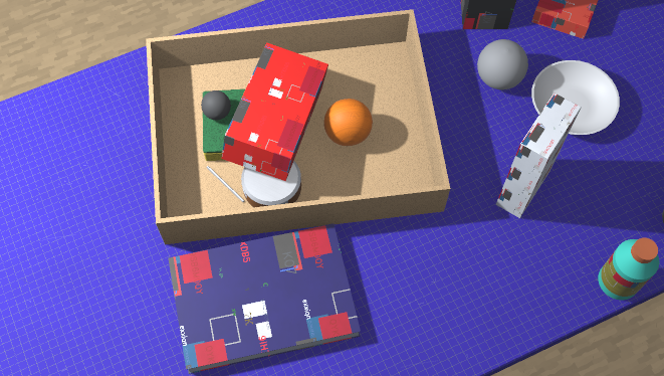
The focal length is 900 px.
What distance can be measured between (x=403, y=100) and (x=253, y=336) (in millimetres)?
432

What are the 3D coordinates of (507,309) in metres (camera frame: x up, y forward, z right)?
(-0.165, 1.230, 0.240)

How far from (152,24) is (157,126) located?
4.176 ft

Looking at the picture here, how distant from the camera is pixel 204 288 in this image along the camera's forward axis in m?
1.216

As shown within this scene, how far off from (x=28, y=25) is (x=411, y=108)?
4.947 feet

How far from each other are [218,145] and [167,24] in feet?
4.196

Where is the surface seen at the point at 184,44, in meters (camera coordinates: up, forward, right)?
(0.214, 1.346, -0.221)

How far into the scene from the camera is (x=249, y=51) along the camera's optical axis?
1.384m

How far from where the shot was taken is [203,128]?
131.2 centimetres

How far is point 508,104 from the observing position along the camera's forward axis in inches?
53.97

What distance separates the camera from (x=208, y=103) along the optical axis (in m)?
1.285

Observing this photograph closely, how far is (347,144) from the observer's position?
1304 millimetres

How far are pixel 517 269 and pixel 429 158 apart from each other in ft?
0.679

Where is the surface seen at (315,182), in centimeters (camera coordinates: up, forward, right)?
(0.8, 130.9, -2.3)

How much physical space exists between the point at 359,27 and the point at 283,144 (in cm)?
25.4

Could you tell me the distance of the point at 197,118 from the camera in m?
1.355

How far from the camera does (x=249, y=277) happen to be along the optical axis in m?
1.222

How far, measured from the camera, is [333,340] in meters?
1.205
